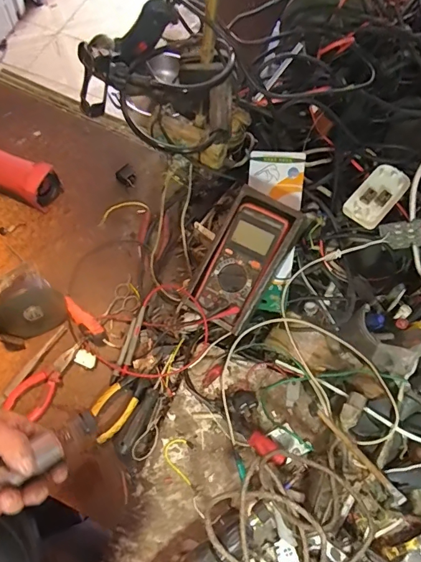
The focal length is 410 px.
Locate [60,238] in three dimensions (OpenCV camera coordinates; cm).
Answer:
(-26.9, -7.5, 73.3)

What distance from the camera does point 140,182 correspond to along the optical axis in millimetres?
786

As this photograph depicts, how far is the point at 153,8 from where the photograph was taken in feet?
1.672

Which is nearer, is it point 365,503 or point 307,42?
point 365,503

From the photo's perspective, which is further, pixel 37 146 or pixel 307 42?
pixel 37 146

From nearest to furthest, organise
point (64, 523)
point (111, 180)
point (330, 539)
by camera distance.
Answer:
point (330, 539), point (111, 180), point (64, 523)

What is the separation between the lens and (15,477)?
1.211 ft

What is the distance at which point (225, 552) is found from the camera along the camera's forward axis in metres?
0.484

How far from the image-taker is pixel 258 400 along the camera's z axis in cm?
61.6

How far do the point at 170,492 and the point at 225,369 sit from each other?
0.189m

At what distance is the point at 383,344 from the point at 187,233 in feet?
1.221

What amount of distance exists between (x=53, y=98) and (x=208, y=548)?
85.4cm

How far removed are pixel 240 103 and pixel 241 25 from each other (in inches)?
11.88

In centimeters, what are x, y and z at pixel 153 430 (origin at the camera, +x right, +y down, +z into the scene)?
(-8.5, 22.3, 61.0)

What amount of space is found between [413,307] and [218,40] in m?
0.459

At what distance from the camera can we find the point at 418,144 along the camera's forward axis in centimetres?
69.2

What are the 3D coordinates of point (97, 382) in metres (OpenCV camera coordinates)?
(-0.180, 0.161, 0.650)

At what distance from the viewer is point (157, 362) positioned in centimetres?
65.3

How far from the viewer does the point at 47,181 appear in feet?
2.442

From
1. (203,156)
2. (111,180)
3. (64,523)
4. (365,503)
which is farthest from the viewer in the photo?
(64,523)

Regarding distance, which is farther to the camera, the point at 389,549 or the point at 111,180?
the point at 111,180

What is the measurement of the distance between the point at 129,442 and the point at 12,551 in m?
0.222

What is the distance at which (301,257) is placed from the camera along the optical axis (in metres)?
0.678
